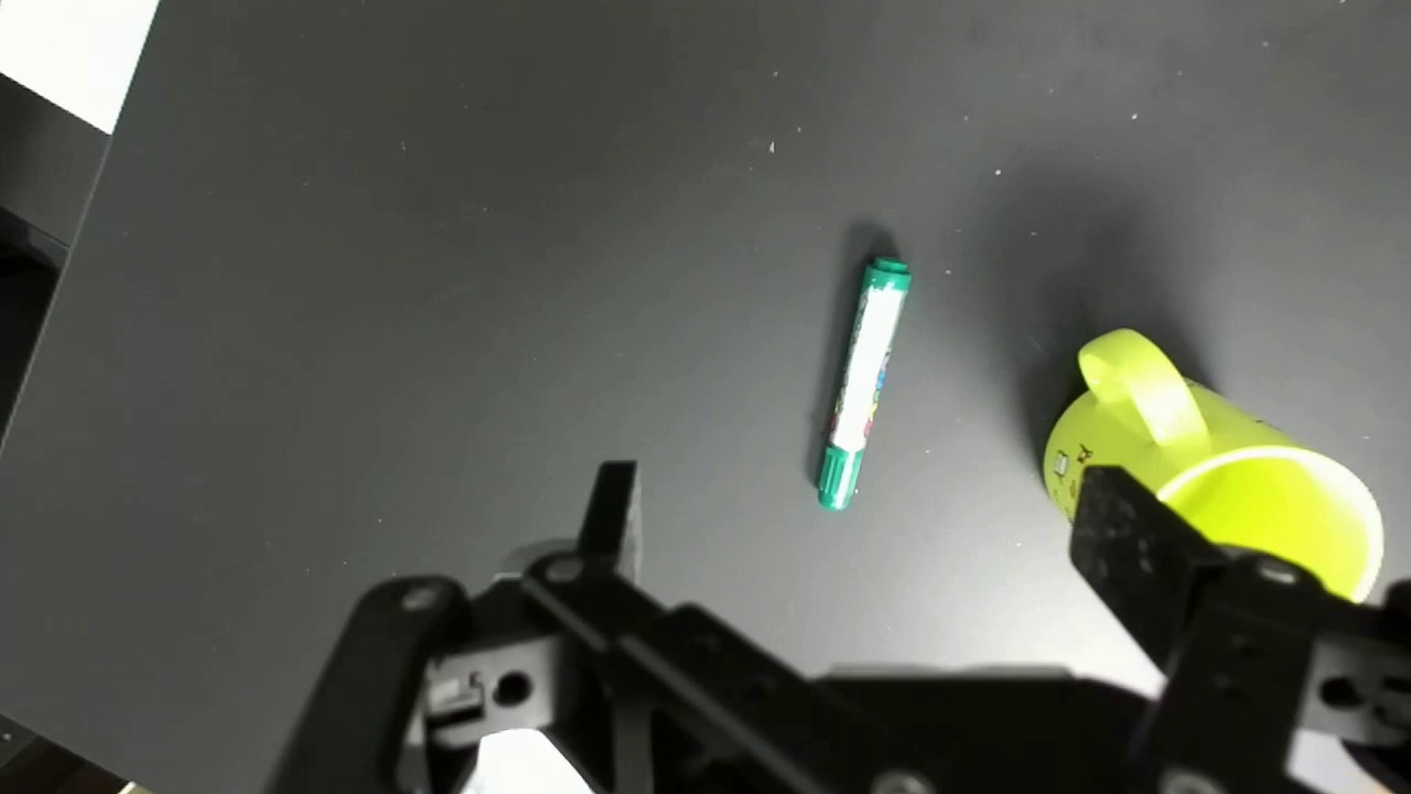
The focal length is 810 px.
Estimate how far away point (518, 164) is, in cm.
35.5
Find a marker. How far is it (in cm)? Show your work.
Pixel: (865, 369)
Opposite edges: (828, 509), (891, 258)
Size in the image = sqrt((891 - 828)^2 + (509 - 258)^2) = 259 px
Physical size: about 11.8 cm
Distance from the camera = focal length * physical size / size in the image = 810 * 11.8 / 259 = 36.9 cm
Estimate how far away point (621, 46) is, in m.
0.34
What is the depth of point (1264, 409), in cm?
35.9
